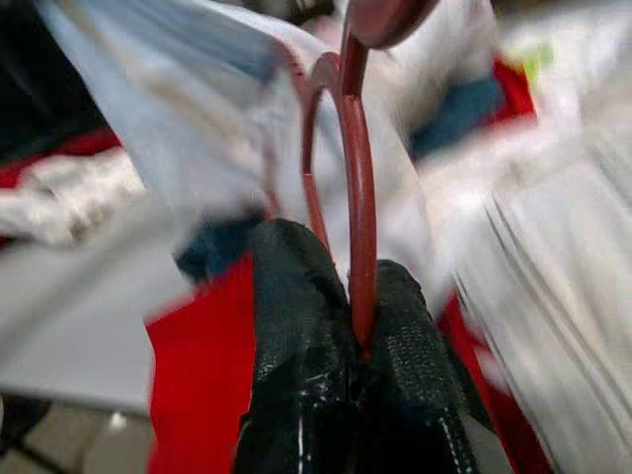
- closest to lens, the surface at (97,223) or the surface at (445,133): surface at (445,133)
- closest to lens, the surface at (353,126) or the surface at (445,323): surface at (353,126)
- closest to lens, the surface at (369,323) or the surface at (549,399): surface at (369,323)
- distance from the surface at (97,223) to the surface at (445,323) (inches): 22.5
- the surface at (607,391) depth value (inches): 6.0
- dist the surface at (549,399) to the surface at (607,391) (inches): 0.8
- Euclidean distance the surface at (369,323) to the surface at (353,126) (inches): 1.4
